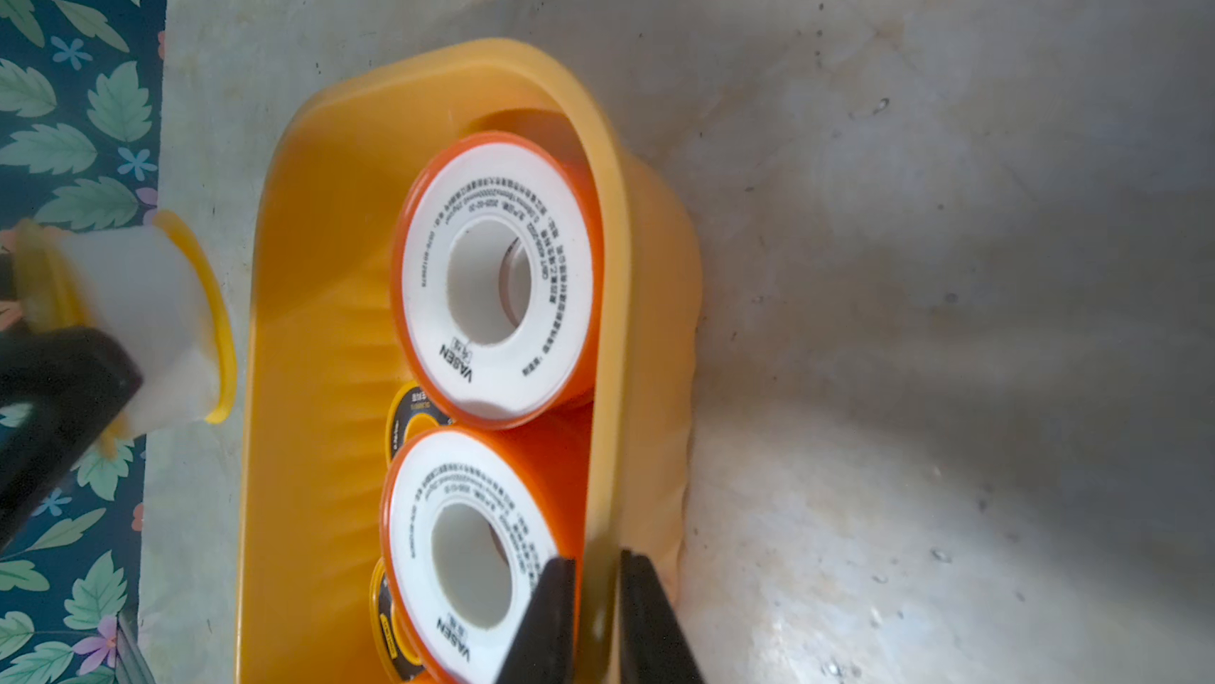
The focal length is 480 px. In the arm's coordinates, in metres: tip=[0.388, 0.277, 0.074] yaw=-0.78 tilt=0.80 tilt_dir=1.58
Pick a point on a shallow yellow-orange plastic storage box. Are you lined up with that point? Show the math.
Shallow yellow-orange plastic storage box: pixel (369, 130)
Where the gripper would land if lowered vertically: (684, 513)
Offset right in the image ≈ -0.080 m
Offset up in the image ≈ 0.105 m
Image right, in the arm's axes = (cos(yaw), sin(yaw)) = (cos(-0.78), sin(-0.78)) = (0.711, -0.703)
Image up, in the arm's axes = (-sin(yaw), cos(yaw)) = (0.703, 0.711)
Move = offset right × image right + offset up × image up = -0.080 × (0.711, -0.703) + 0.105 × (0.703, 0.711) = (0.017, 0.131) m
Target = tip + move = (0.388, 0.277) + (0.017, 0.131) = (0.405, 0.408) m
Distance to move = √(0.017² + 0.131²) = 0.132 m
Lined up (within 0.02 m)? 0.132 ≥ 0.02, so no
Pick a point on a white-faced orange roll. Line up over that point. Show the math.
White-faced orange roll: pixel (497, 252)
Where the gripper would land if lowered vertically: (684, 513)
Offset right in the image ≈ -0.042 m
Offset up in the image ≈ 0.070 m
Image right, in the arm's axes = (cos(yaw), sin(yaw)) = (cos(-0.78), sin(-0.78)) = (0.711, -0.703)
Image up, in the arm's axes = (-sin(yaw), cos(yaw)) = (0.703, 0.711)
Move = offset right × image right + offset up × image up = -0.042 × (0.711, -0.703) + 0.070 × (0.703, 0.711) = (0.019, 0.079) m
Target = tip + move = (0.388, 0.277) + (0.019, 0.079) = (0.407, 0.356) m
Distance to move = √(0.019² + 0.079²) = 0.081 m
Lined up to begin with (within 0.02 m)? 0.081 ≥ 0.02, so no
